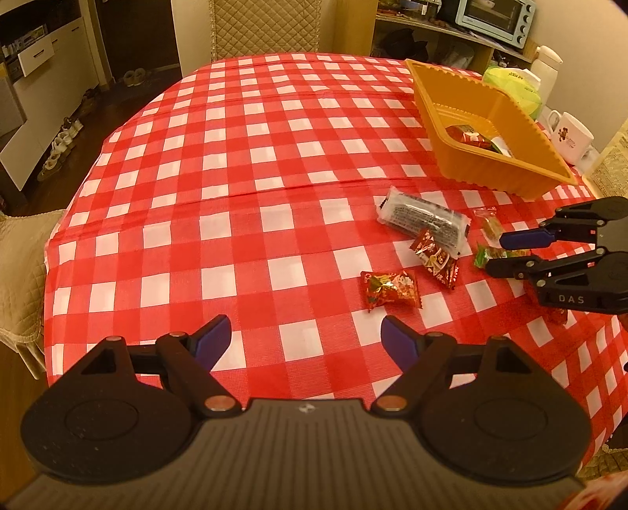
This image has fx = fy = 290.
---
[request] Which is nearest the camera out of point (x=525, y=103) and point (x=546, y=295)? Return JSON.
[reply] {"estimate": "point (x=546, y=295)"}
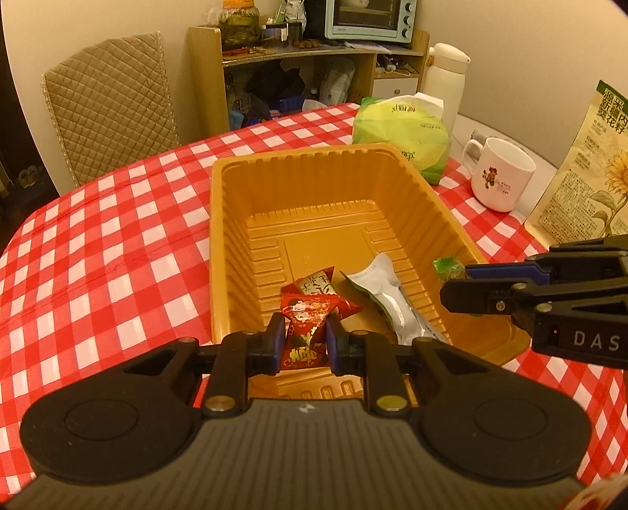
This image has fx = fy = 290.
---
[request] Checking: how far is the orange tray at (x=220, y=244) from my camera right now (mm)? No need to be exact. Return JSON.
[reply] {"estimate_mm": 218}
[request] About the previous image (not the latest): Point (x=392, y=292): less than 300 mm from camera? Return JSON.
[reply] {"estimate": true}
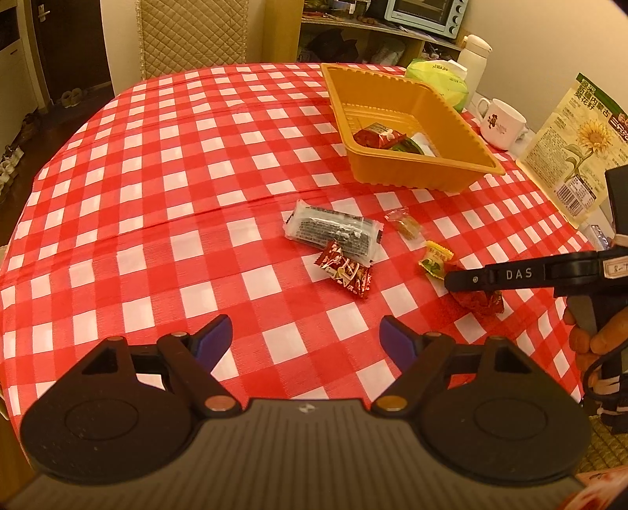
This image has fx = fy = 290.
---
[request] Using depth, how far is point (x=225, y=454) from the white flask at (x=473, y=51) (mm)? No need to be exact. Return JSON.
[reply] {"estimate_mm": 749}
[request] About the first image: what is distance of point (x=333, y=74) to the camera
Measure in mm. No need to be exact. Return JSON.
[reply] {"estimate_mm": 474}
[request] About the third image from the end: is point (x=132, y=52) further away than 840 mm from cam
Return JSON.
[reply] {"estimate": true}
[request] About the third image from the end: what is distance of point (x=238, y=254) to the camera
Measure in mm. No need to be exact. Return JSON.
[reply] {"estimate_mm": 241}
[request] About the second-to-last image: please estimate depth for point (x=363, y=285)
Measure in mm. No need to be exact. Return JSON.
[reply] {"estimate_mm": 245}
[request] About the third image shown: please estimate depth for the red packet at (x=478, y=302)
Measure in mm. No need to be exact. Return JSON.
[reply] {"estimate_mm": 239}
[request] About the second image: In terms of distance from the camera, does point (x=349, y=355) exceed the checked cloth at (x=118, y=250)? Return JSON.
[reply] {"estimate": false}
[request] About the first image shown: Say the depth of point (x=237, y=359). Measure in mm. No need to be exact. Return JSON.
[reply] {"estimate_mm": 193}
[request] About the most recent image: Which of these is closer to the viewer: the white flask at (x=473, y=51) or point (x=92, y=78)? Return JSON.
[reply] {"estimate": "white flask at (x=473, y=51)"}
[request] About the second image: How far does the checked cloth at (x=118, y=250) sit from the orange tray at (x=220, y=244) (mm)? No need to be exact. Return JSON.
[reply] {"estimate_mm": 169}
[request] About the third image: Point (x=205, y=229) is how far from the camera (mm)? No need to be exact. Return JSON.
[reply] {"estimate_mm": 267}
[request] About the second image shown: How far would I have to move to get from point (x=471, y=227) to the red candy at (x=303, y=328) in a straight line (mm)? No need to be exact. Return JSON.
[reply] {"estimate_mm": 296}
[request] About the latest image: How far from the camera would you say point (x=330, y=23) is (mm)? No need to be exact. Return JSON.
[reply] {"estimate_mm": 829}
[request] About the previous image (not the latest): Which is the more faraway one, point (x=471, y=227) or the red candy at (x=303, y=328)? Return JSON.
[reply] {"estimate": "point (x=471, y=227)"}
